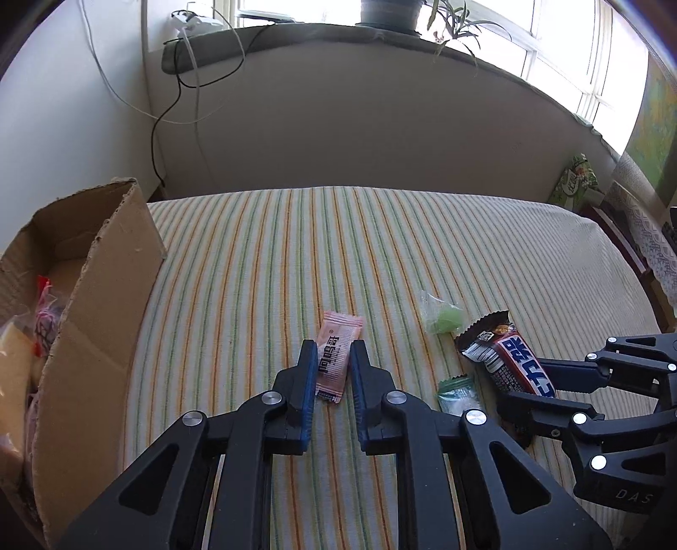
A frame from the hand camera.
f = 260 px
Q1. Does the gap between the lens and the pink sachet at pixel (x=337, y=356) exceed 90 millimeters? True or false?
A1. true

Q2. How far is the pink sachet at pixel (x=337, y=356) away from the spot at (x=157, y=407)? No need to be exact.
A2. 98 millimeters

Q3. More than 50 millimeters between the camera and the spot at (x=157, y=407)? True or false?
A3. true

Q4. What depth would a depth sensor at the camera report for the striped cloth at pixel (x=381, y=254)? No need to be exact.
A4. 178 millimeters

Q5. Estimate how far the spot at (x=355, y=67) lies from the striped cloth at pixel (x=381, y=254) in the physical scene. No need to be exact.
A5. 430 millimeters

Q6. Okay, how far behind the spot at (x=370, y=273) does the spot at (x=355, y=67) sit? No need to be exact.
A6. 201 millimeters

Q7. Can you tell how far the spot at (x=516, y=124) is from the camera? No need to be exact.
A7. 456 millimeters

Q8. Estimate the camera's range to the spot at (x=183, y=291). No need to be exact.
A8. 146 millimeters

